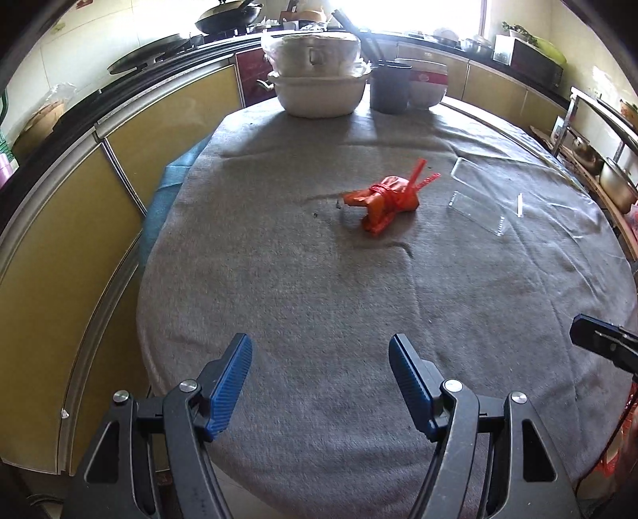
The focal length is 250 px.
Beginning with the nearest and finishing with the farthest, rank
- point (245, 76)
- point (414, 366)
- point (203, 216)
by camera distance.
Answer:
1. point (414, 366)
2. point (203, 216)
3. point (245, 76)

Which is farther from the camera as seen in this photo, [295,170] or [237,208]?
[295,170]

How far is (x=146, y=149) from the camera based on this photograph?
0.310 metres

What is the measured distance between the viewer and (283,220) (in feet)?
0.729

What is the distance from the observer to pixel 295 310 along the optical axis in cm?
17.3

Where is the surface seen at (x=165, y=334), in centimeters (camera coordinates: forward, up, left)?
(16.3, -4.8, 12.2)

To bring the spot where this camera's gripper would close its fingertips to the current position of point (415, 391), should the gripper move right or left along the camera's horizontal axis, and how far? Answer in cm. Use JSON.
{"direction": "right", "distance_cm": 3.7}

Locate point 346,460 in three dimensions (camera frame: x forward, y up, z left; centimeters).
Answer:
(11.5, -11.2, -1.7)

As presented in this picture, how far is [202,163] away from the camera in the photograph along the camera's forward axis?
28.3cm

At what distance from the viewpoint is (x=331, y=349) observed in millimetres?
157

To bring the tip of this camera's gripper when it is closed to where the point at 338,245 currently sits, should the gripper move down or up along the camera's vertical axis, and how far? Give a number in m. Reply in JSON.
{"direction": "up", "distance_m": 0.058}

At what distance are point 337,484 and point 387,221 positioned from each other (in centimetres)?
20.6

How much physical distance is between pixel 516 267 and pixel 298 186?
9.55 inches

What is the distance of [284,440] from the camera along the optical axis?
0.124 m

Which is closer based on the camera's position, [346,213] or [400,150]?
[346,213]

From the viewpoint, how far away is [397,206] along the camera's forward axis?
0.208 m

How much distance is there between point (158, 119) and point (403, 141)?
0.427 meters

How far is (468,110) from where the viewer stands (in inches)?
16.90

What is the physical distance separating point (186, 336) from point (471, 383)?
21.2 cm

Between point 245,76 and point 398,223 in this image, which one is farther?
point 245,76

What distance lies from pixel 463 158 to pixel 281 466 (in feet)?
1.348

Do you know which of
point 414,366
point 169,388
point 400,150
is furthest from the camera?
point 400,150

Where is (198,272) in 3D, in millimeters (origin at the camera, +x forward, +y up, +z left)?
(193, 1, 104)

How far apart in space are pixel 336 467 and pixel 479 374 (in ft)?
0.384

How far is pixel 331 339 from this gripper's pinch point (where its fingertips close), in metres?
0.033

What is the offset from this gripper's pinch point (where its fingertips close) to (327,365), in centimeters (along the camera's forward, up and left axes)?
(2.1, -2.5, -0.6)

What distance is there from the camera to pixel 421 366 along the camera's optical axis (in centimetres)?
8.6
